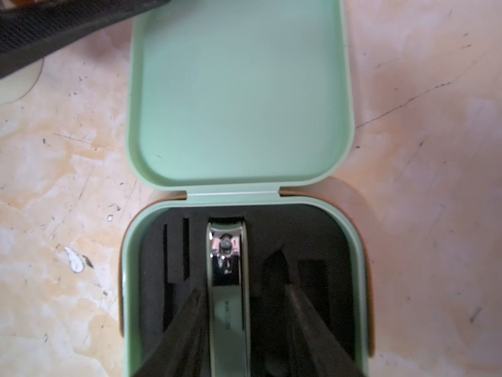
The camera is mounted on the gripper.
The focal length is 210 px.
- To get my fingers lined up with the silver nail clipper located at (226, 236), which way and how far do I move sideways in millimeters?
- 8 millimeters left.
- Say how far the tool tip is from the mint green case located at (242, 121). Report lengths in millimeters.
- 84 millimeters.
